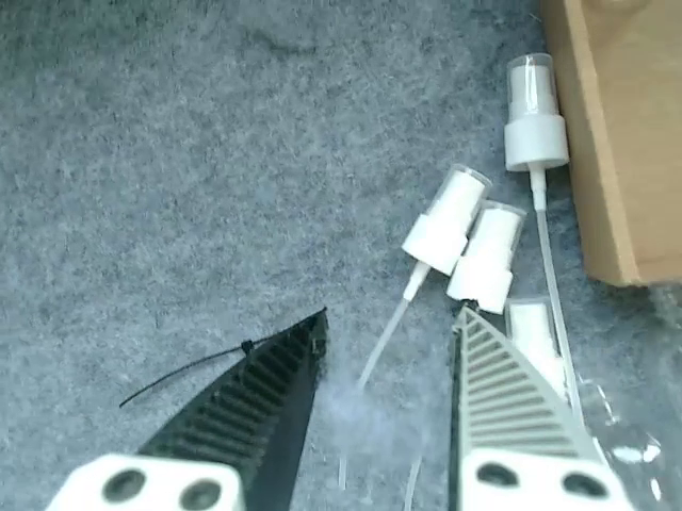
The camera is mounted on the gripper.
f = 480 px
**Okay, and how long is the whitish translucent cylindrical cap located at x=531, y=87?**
~24 millimeters

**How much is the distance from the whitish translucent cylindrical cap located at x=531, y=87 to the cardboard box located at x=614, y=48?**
~40 millimeters

